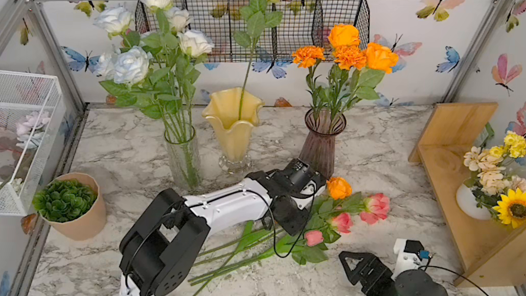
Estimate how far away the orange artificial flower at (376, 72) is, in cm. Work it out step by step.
Real size ≈ 12.0 cm
Edges: (369, 99), (384, 44)
Apparent size = sqrt((384 - 369)^2 + (99 - 44)^2) = 57 px
Focal length ≈ 390 px
Depth = focal length * real size / apparent size = 390 * 12.0 / 57 = 82.1 cm
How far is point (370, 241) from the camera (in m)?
0.943
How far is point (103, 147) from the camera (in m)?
1.136
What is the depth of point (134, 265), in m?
0.549
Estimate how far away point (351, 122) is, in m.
1.199
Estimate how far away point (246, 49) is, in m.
0.902
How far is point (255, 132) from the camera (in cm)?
117.3
